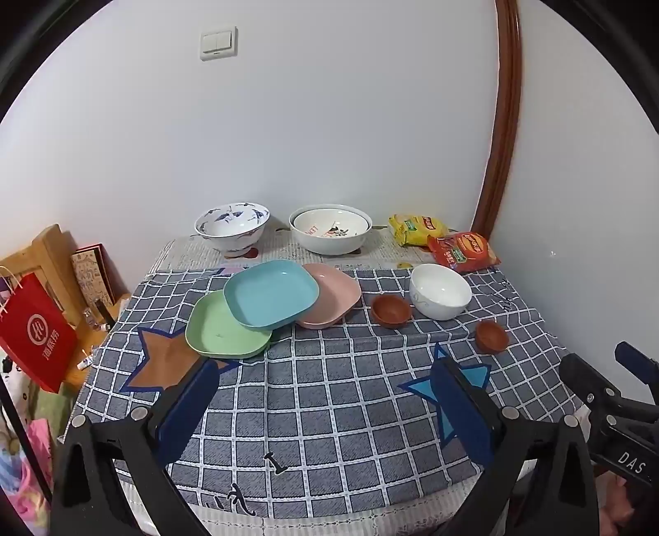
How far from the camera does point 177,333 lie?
0.36 metres

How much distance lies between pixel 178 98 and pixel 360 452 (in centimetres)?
79.1

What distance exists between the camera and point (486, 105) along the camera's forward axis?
504 mm

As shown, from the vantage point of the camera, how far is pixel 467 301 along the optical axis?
39.6 centimetres

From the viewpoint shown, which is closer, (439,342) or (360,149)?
(439,342)

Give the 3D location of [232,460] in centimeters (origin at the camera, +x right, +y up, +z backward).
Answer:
(-11.0, -20.6, -23.4)

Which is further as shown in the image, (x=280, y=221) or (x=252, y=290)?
(x=280, y=221)

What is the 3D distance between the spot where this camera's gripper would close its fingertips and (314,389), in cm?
22.2

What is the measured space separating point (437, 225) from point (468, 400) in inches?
26.09

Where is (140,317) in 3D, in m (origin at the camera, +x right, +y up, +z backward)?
(-0.350, -0.059, -0.386)

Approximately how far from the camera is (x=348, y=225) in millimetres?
646

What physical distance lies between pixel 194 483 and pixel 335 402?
0.704 feet

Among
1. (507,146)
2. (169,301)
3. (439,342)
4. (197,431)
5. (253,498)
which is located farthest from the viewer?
(507,146)

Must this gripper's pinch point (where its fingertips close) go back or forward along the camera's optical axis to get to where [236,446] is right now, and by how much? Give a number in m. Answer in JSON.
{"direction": "forward", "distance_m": 0.118}

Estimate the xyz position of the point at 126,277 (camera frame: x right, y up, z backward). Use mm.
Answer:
(-692, 31, -682)

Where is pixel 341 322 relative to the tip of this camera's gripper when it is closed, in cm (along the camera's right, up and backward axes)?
(2.8, -2.5, -29.4)

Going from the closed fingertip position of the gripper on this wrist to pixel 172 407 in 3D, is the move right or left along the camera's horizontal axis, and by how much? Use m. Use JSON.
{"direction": "left", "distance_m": 0.052}

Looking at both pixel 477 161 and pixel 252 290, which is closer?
pixel 252 290

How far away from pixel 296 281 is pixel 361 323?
130 millimetres

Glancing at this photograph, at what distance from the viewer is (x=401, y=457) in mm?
247

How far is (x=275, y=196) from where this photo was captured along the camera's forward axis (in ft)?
2.07

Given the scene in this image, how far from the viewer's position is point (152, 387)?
0.949 ft

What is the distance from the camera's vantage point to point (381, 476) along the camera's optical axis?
0.23 meters

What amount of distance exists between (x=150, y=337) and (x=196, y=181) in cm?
42.7

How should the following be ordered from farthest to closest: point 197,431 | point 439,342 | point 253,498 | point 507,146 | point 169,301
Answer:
point 507,146
point 169,301
point 439,342
point 197,431
point 253,498

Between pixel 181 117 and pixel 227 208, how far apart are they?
0.29 metres

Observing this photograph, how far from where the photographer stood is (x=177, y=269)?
1.677 ft
